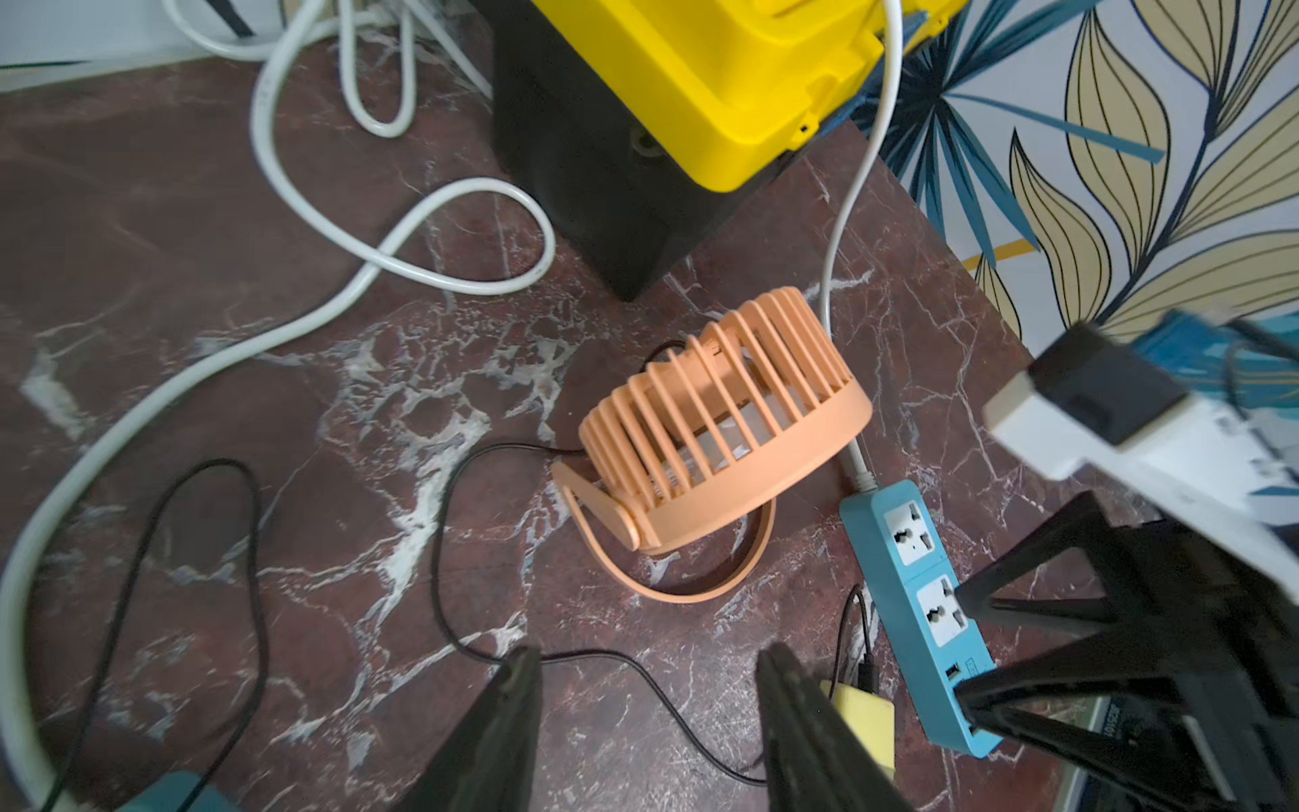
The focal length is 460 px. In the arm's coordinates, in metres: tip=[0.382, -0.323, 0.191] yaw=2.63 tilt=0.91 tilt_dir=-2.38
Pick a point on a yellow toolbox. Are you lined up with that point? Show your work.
Yellow toolbox: at (733, 74)
Going straight down, the gripper lands at: (534, 625)
Offset right in the image ≈ 0.037 m
Offset up in the image ≈ 0.190 m
Image right, in the arm's axes = (cos(yaw), sin(yaw)) = (cos(2.63), sin(2.63)) = (-0.872, 0.490)
Image up, in the arm's axes = (-sin(yaw), cos(yaw)) = (-0.490, -0.872)
Move = offset right × image right + offset up × image up = 0.037 × (-0.872, 0.490) + 0.190 × (-0.490, -0.872) = (-0.125, -0.148) m
New position = tip + move = (0.382, -0.323) + (-0.125, -0.148) = (0.257, -0.471) m
Distance to move = √((-0.125)² + (-0.148)²) = 0.194 m
Lined up (within 0.02 m)? 0.194 ≥ 0.02, so no
